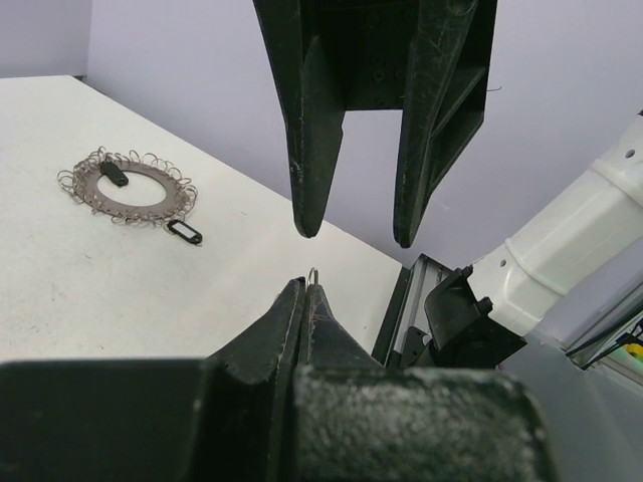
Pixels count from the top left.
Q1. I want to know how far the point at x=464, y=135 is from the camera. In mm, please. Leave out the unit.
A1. 165

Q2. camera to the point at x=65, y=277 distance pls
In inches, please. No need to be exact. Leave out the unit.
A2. 15

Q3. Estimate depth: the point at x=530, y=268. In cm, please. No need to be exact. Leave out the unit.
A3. 32

